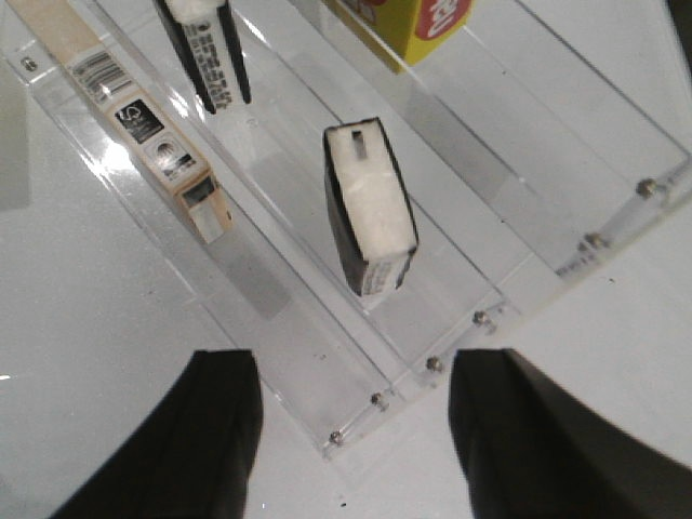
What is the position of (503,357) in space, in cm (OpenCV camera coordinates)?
(3.2, 2.2, 10.8)

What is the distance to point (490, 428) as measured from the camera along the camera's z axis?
0.090 metres

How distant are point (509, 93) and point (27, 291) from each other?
1.143ft

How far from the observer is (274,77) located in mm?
378

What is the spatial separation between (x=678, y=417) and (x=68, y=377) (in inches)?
14.48

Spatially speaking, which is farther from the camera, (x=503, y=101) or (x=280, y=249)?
(x=503, y=101)

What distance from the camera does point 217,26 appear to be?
223 mm

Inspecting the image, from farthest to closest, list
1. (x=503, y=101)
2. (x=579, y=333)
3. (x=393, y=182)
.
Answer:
(x=503, y=101) → (x=579, y=333) → (x=393, y=182)

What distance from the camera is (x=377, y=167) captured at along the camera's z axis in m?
0.196

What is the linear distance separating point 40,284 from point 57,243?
2.7cm

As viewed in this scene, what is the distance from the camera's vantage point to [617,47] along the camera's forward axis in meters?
0.410

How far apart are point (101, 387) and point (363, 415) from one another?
15.4cm

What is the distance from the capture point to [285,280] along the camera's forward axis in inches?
13.29

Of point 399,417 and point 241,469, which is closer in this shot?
point 241,469

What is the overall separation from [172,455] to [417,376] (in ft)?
0.844

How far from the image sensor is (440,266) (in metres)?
0.348

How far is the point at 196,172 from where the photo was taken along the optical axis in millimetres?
259

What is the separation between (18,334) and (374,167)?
0.819ft

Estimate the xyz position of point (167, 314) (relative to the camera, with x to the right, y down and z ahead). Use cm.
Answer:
(-10.7, 4.1, 32.6)

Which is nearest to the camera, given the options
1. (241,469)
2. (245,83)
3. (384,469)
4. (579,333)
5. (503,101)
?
(241,469)

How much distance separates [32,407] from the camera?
0.307 metres

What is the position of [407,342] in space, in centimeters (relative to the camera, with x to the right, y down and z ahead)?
(4.0, 5.9, 33.1)

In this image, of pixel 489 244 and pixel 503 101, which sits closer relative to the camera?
pixel 489 244
